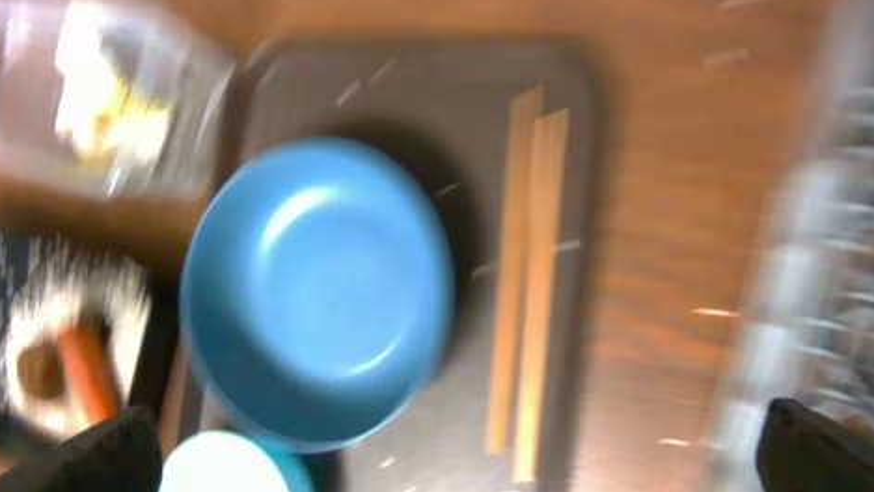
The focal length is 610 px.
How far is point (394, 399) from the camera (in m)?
0.408
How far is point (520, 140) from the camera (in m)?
0.414
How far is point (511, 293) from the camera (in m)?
0.408
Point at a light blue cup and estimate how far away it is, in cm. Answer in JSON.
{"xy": [317, 271], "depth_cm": 45.8}
